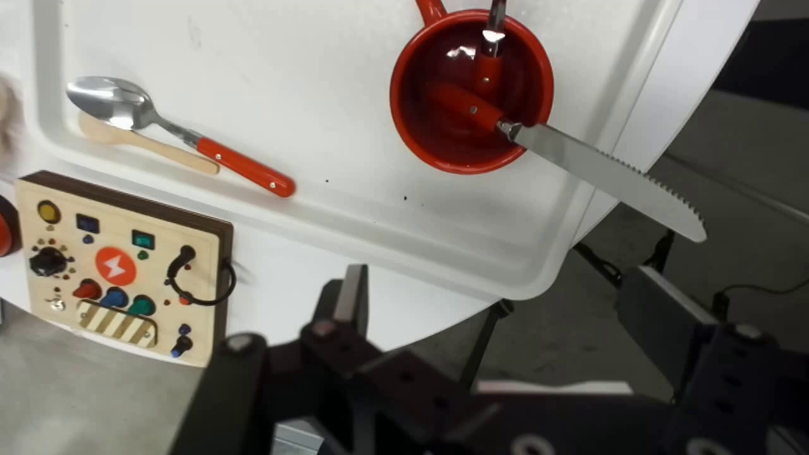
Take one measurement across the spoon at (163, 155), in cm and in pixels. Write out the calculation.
Actual size ≈ 12.5 cm
Opposite edges: (78, 122), (213, 174)
Size in the image = √((213 − 78)² + (174 − 122)²) = 145 px
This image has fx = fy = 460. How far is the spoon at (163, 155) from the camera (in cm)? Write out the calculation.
Distance from the camera = focal length × actual size ÷ size in the image = 460 × 12.5 ÷ 145 = 39.7 cm
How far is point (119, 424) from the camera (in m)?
1.521
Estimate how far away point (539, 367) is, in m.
1.217
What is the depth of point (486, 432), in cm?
7.5
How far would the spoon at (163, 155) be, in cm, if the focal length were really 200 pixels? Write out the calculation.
Distance from the camera = focal length × actual size ÷ size in the image = 200 × 12.5 ÷ 145 = 17.2 cm
